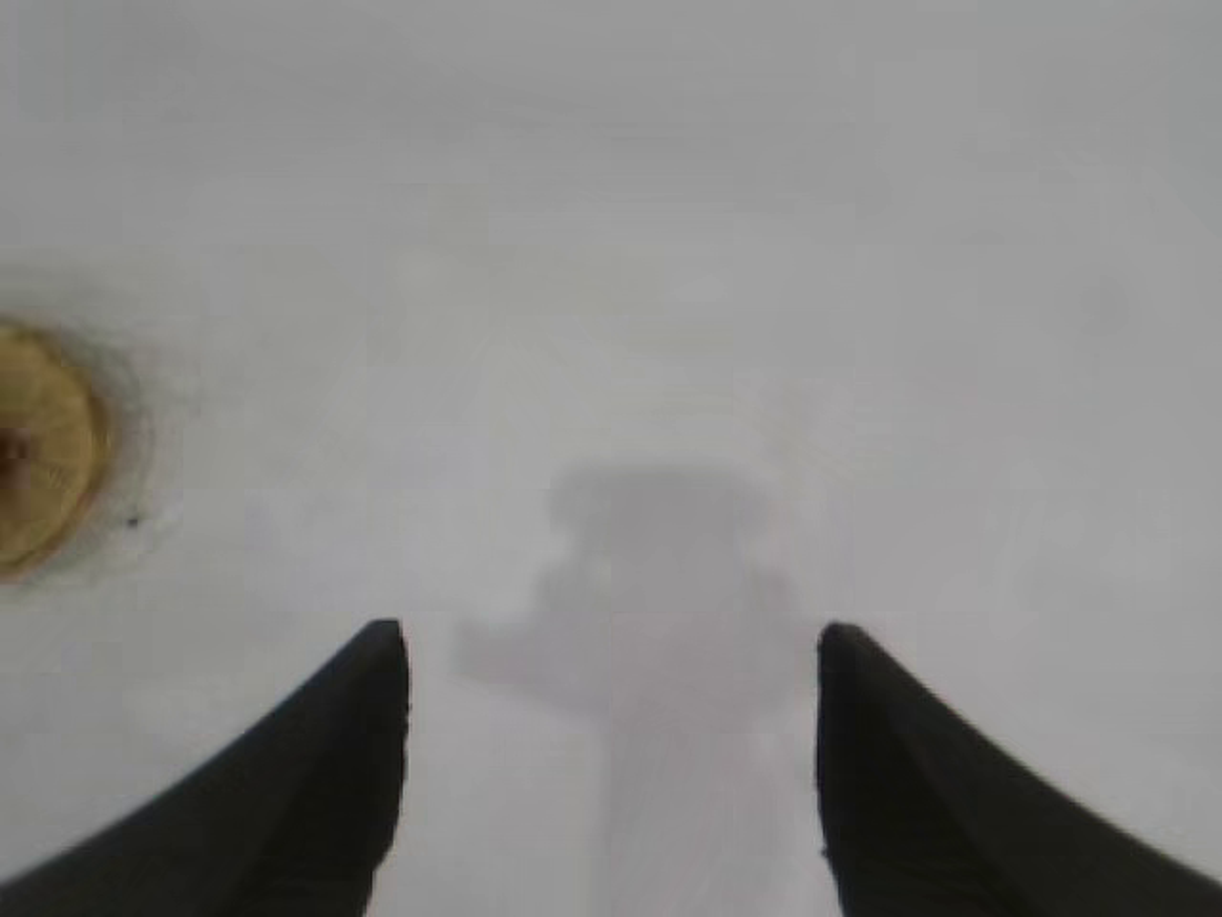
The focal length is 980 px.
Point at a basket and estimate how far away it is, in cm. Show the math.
Pixel: (44, 469)
Edge pixels: (60, 339), (60, 547)
Size in pixels = 547 - 339 = 208 px
True size ≈ 9.3 cm
Depth = focal length · true size / size in pixels = 980 · 9.3 / 208 = 43.8 cm
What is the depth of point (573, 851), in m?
0.408
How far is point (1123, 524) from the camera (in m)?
0.426
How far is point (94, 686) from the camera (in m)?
0.421
